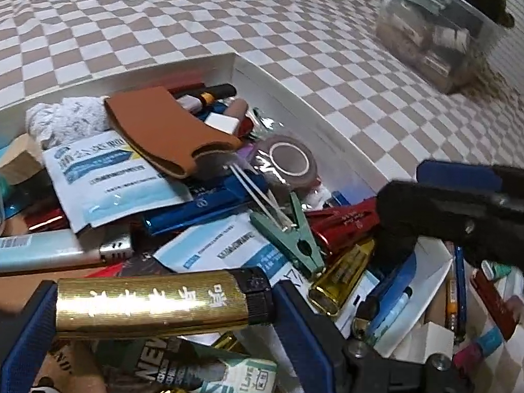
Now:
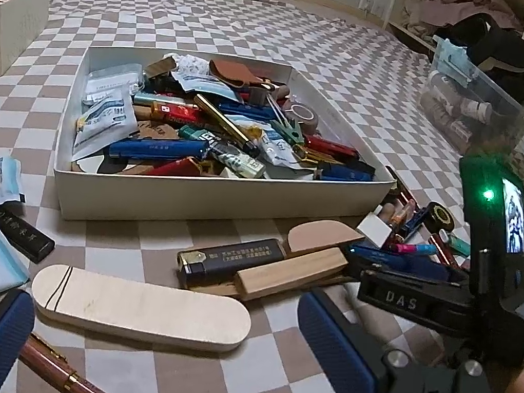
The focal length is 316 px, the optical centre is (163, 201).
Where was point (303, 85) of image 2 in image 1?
[258, 80]
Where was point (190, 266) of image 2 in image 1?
out of view
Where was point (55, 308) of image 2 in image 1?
out of view
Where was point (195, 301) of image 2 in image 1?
out of view
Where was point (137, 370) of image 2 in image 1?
out of view
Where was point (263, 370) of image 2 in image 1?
out of view
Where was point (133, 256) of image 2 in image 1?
out of view
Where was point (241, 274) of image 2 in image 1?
out of view
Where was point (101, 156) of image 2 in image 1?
out of view
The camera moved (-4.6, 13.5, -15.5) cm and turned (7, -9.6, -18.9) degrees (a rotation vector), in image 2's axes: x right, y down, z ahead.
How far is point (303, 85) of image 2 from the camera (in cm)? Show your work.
In image 1: (258, 80)
Lens distortion: too large to triangulate
Depth ≈ 41.0 cm
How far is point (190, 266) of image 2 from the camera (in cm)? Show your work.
In image 1: out of view, so can't triangulate
Depth ≈ 19.8 cm
